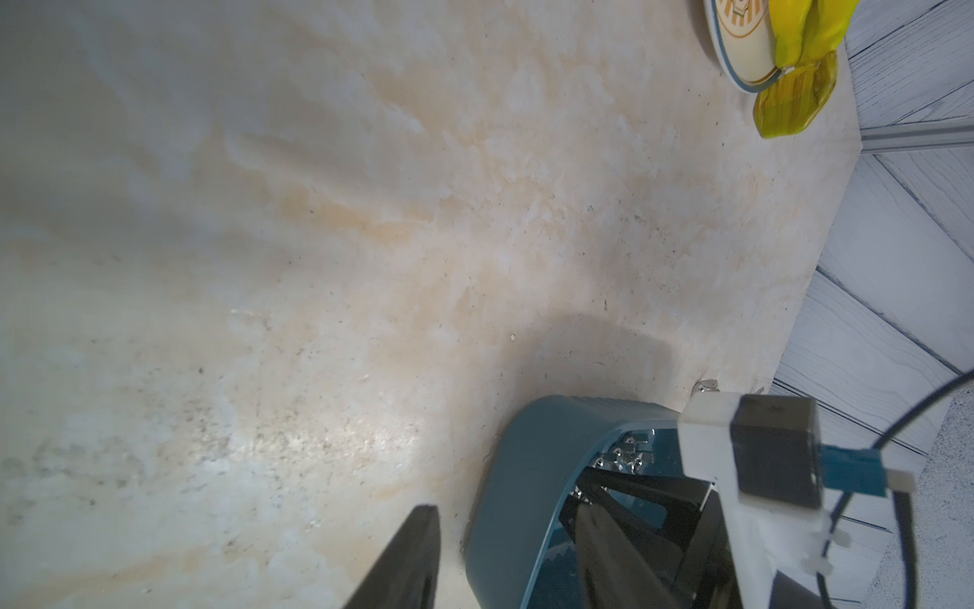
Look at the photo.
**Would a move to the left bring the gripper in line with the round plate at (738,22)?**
No

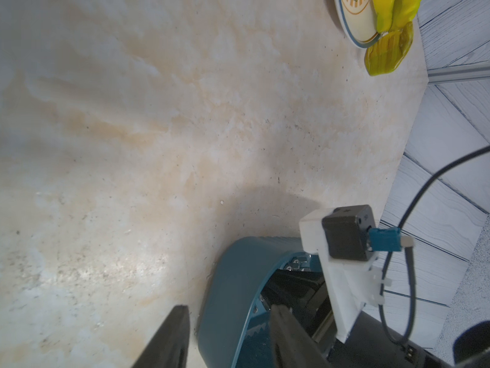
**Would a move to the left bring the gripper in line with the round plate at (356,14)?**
No

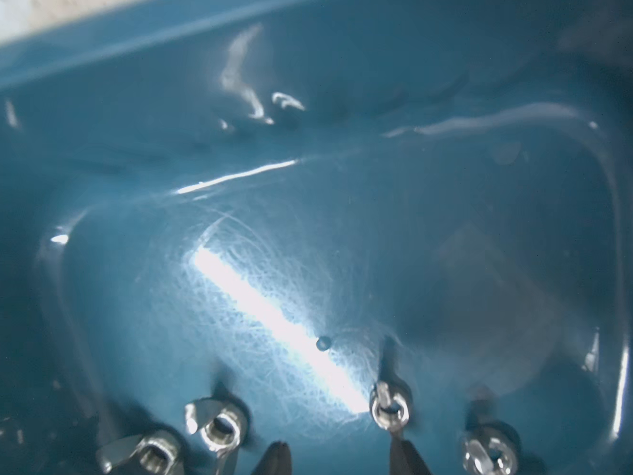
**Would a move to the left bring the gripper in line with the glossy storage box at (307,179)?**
Yes

